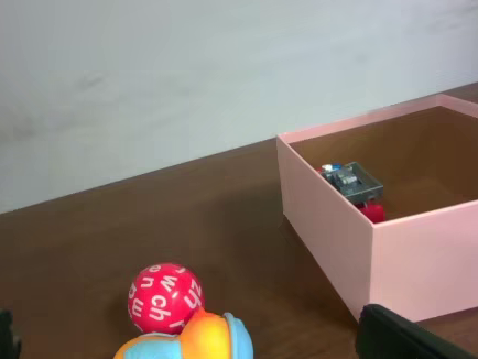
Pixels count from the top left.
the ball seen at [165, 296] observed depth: 0.288m
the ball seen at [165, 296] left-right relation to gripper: left
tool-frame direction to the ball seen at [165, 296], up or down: down
